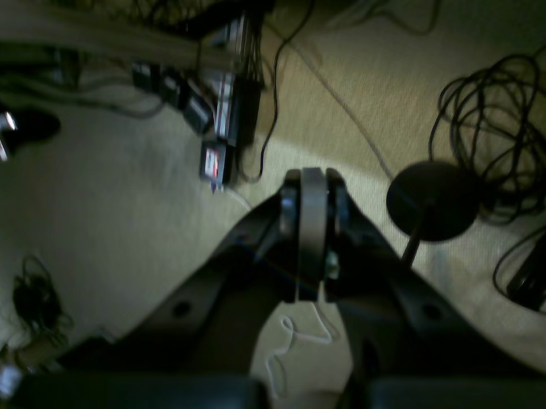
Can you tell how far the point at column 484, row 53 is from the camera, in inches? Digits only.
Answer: 10.8
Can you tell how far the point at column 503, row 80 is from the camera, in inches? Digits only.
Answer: 10.6
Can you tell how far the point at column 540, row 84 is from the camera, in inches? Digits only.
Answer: 10.0
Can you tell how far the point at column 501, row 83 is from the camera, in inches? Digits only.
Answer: 10.7
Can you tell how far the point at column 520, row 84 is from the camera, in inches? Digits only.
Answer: 10.3
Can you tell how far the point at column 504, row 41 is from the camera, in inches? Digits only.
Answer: 10.3
